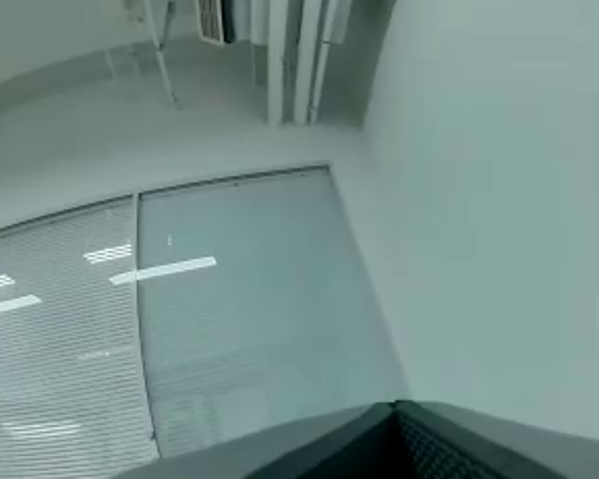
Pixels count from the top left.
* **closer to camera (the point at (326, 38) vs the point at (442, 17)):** The point at (442, 17)
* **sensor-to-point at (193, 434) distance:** 1.3 m
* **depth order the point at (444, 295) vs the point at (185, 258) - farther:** The point at (185, 258)
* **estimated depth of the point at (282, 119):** 2.2 m
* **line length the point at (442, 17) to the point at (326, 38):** 0.8 m
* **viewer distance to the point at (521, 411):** 0.9 m
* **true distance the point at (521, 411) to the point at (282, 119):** 2.2 m
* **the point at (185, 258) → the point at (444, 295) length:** 1.4 m
